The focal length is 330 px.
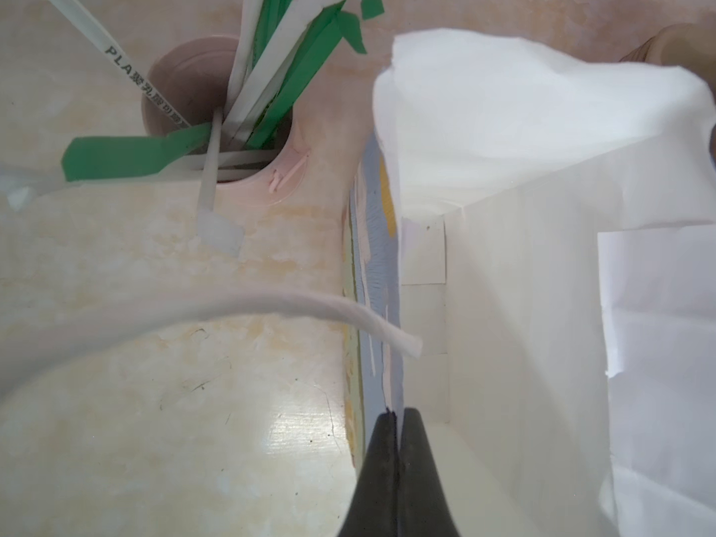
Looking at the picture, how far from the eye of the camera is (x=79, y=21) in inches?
6.91

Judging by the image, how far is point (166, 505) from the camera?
34.7 cm

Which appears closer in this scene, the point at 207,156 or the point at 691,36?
the point at 207,156

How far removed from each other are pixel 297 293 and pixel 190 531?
226 mm

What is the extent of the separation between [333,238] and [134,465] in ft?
0.865

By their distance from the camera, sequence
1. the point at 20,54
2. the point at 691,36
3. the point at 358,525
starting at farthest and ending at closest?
the point at 20,54, the point at 691,36, the point at 358,525

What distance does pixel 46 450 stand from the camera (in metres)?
0.337

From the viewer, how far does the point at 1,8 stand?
1.037ft

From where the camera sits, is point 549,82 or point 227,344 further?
point 227,344

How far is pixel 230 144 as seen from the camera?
266mm

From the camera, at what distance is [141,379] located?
340 mm

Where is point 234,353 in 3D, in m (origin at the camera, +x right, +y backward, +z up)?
(-0.117, -0.345, -0.075)

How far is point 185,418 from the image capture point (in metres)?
0.344

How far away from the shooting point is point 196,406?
34.5 cm

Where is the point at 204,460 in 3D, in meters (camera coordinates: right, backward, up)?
(-0.141, -0.348, -0.167)

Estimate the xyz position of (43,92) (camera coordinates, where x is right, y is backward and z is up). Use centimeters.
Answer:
(-27.8, -32.1, 14.8)

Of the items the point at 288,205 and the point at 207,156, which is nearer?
the point at 207,156

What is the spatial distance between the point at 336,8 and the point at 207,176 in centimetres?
10.2

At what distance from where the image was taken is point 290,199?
1.120 ft

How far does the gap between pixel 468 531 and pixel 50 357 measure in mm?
368

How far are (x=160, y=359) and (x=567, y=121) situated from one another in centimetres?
36.7

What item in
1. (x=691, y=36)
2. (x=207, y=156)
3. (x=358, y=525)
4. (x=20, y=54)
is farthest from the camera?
(x=20, y=54)

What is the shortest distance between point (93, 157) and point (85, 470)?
0.329 meters
